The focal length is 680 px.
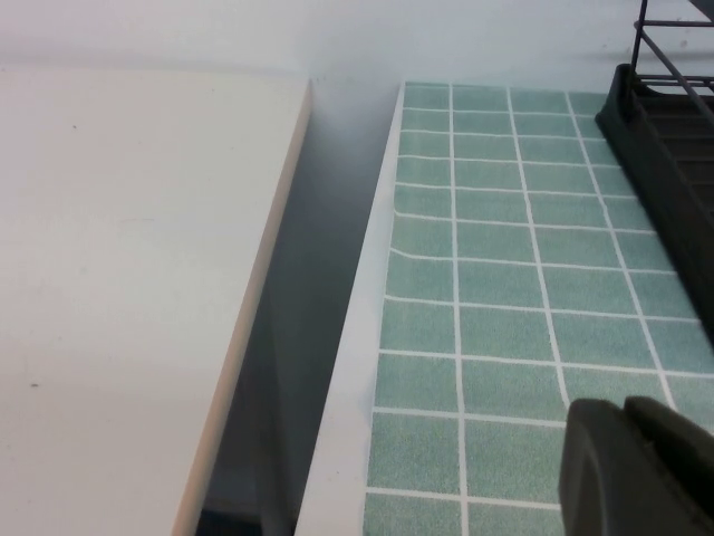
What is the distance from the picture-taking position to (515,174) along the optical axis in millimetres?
490

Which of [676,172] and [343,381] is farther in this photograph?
[676,172]

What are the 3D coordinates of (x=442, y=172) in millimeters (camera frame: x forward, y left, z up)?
(493, -60, 74)

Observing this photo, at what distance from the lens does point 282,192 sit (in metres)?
0.506

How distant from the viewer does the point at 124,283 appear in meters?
0.403

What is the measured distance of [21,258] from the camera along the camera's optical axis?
422mm

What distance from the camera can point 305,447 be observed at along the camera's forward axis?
95.6cm

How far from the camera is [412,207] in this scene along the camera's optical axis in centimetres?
45.6

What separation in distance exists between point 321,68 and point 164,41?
0.489 feet

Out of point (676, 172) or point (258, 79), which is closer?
point (676, 172)

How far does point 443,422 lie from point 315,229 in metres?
0.451

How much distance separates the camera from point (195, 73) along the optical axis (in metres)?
0.651

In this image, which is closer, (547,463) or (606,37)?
(547,463)

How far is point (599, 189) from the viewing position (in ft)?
1.552

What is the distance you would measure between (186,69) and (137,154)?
162mm

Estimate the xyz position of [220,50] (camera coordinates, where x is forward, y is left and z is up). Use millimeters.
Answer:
(635, 129, 208)

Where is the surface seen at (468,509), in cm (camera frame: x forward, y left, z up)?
(27.6, -4.4, -9.5)

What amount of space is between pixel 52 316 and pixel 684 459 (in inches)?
14.10

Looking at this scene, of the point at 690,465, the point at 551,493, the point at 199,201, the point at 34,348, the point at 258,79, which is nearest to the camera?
the point at 690,465

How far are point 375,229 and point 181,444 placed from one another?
0.191 m

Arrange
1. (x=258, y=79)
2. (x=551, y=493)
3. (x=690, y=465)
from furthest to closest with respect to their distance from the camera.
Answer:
(x=258, y=79), (x=551, y=493), (x=690, y=465)

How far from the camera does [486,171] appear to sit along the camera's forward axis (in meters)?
0.494

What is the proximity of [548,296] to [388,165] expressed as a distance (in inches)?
6.93
